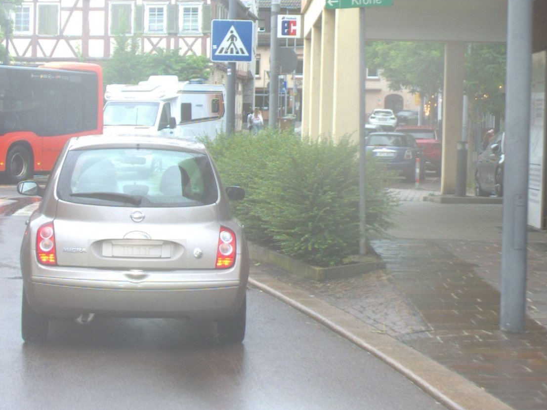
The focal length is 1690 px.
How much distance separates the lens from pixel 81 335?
12.0 meters

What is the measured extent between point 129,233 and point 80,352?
3.10ft

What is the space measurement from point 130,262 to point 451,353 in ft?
7.67

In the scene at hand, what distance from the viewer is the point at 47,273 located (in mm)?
11739

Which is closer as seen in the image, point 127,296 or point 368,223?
point 127,296

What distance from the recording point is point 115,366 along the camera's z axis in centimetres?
1163

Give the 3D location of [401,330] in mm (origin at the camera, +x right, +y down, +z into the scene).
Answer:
(979, 951, 13028)

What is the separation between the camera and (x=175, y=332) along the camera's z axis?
1170cm

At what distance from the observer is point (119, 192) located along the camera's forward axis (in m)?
11.8

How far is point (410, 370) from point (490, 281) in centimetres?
495

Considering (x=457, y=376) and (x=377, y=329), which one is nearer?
(x=457, y=376)

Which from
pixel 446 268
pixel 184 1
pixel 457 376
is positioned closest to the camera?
pixel 457 376

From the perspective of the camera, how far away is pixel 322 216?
671 inches

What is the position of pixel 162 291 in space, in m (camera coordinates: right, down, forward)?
(-0.77, 0.59, 11.66)

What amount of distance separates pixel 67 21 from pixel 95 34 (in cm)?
133

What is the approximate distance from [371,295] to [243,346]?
3.50 meters

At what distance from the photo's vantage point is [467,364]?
11.4 m

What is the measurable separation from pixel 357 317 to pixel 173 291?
2946 millimetres

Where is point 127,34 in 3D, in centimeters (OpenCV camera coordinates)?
(-605, -702, 7002)

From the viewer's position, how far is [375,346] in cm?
1238

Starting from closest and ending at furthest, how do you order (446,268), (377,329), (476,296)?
(377,329)
(476,296)
(446,268)

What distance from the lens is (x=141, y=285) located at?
11.6m

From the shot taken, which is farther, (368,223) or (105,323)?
(368,223)
